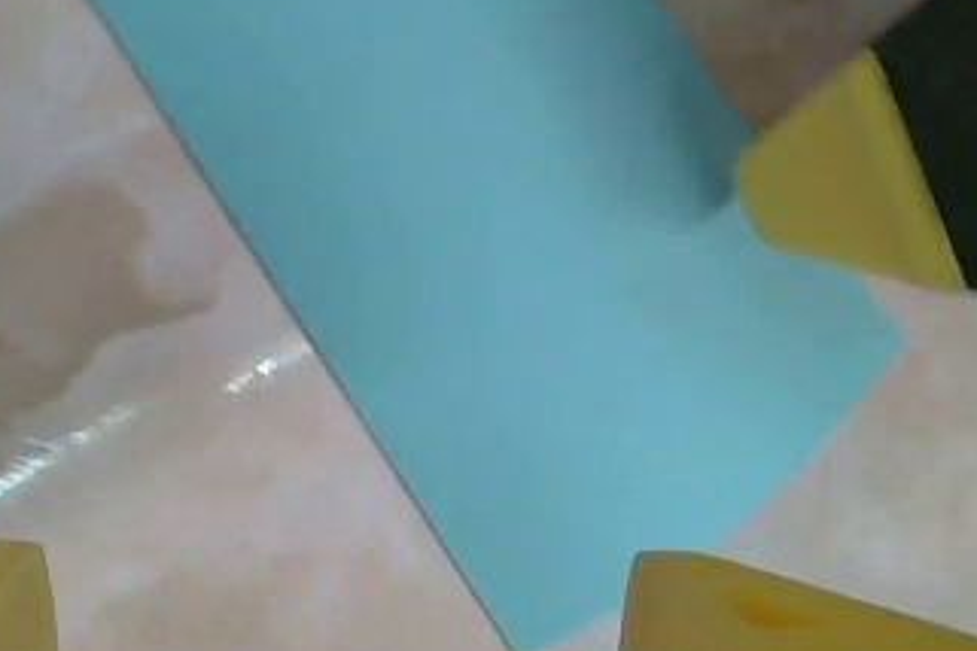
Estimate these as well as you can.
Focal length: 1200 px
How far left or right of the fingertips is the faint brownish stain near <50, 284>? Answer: I'd say 1.7 inches left.
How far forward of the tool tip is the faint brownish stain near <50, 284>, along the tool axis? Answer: I'd say 3.2 inches.
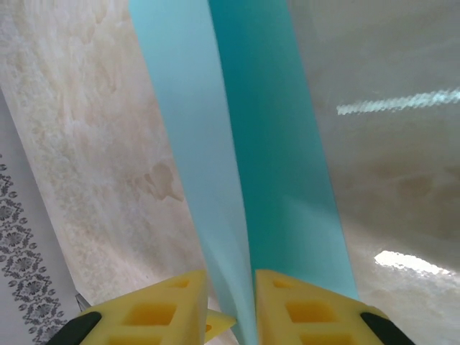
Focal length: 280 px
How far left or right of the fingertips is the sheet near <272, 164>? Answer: I'd say 0.7 inches right.
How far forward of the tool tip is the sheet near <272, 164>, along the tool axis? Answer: I'd say 1.7 inches.
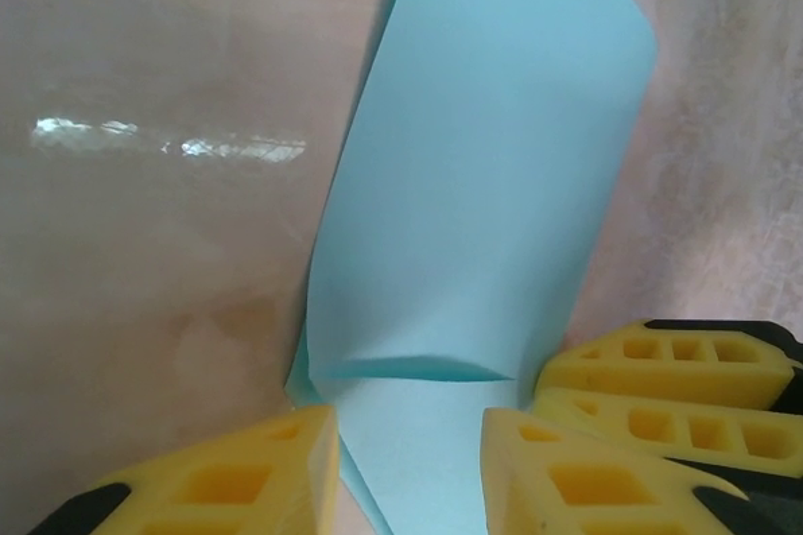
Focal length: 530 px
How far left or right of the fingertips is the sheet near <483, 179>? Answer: I'd say 0.6 inches right.
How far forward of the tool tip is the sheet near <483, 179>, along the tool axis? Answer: I'd say 1.6 inches.
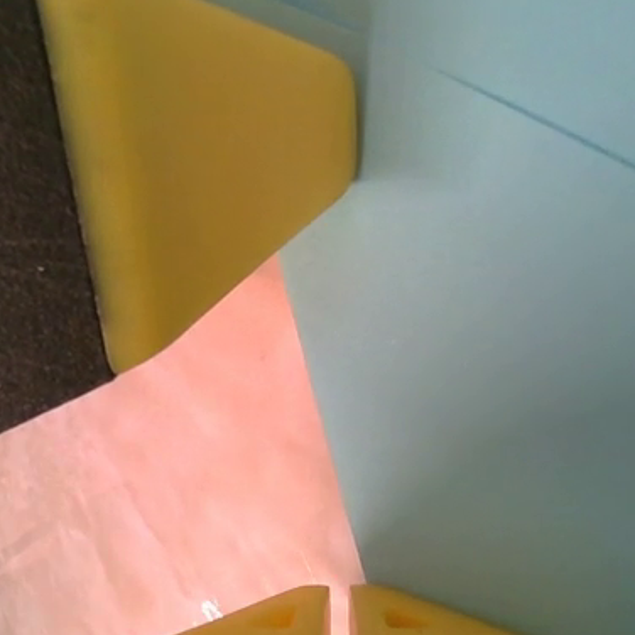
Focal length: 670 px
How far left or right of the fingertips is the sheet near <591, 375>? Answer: I'd say 1.0 inches right.
